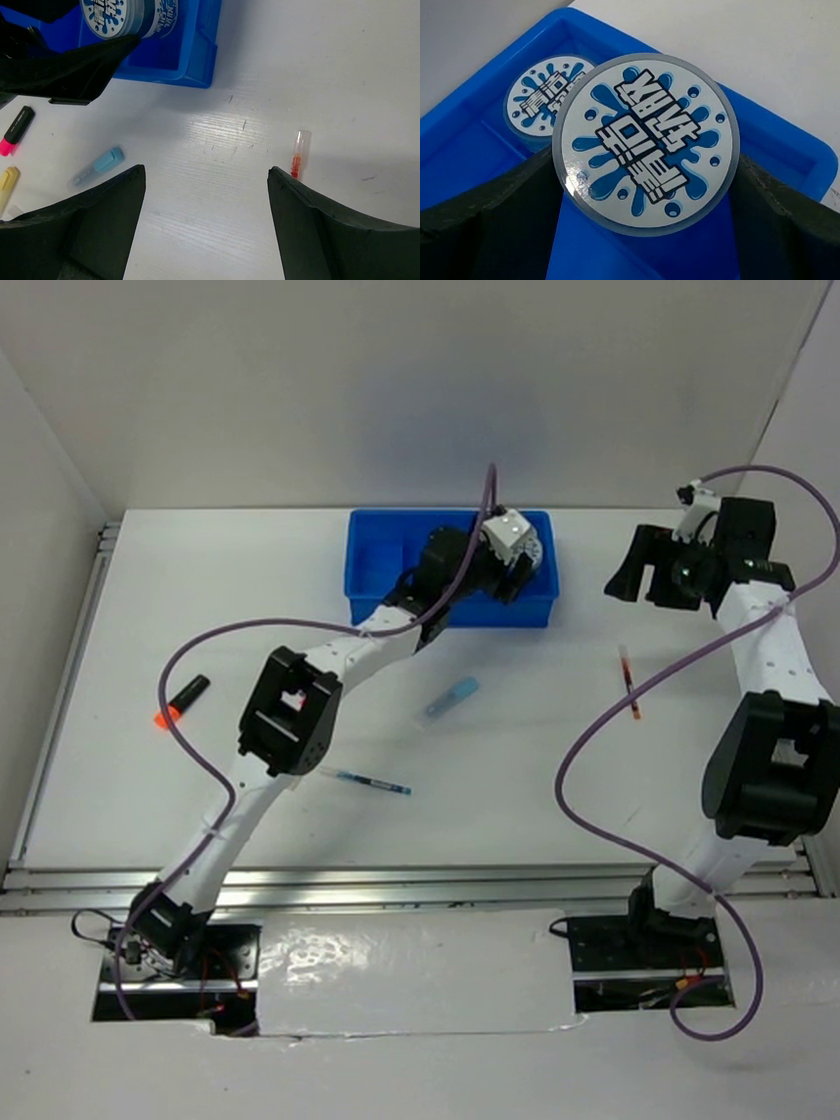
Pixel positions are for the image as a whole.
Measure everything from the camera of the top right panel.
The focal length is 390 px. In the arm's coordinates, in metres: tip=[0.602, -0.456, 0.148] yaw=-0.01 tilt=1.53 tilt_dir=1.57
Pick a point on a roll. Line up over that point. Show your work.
Roll: pixel (645, 138)
Where the gripper would land: (646, 160)
Error right in the image ~ 0.004 m
Error up in the image ~ -0.004 m
Image right, in the arm's axes = (cos(yaw), sin(yaw)) = (cos(-0.01), sin(-0.01)) = (1.000, -0.010)
Image up, in the arm's axes = (-sin(yaw), cos(yaw)) = (0.010, 1.000)
Move = error right * image right + error up * image up = 0.004 * (1.000, -0.010) + (-0.004) * (0.010, 1.000) = (0.004, -0.004) m
New position = tip + move = (0.602, -0.456) + (0.004, -0.004) = (0.606, -0.460) m
Distance to move = sqrt(0.004**2 + (-0.004)**2) = 0.006 m
Lined up already (within 0.02 m)? 0.006 < 0.02, so yes
